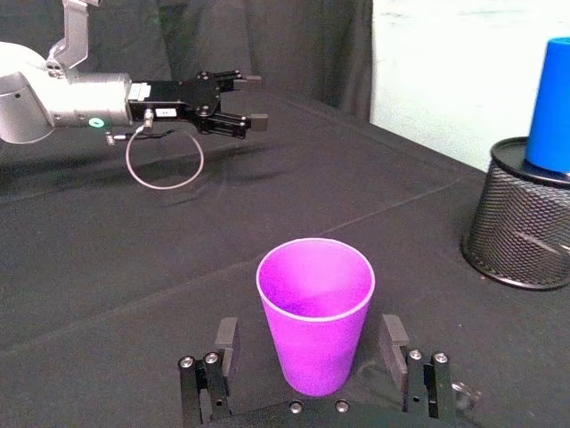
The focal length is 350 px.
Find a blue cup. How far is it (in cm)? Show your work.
Location: (549, 138)
Endpoints: (547, 45), (547, 168)
Apparent size = 168 - 45 = 123 px
Actual size ~ 8.2 cm
Distance = focal length * actual size / apparent size = 350 * 8.2 / 123 = 23.3 cm
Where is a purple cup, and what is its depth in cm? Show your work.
Location: (315, 281)
Endpoints: (303, 239), (345, 381)
Apparent size = sqrt((345 - 303)**2 + (381 - 239)**2) = 148 px
Actual size ~ 9.2 cm
Distance = focal length * actual size / apparent size = 350 * 9.2 / 148 = 21.8 cm
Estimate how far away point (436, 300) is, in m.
0.276
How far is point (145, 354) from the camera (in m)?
0.244
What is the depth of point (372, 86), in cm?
97.0
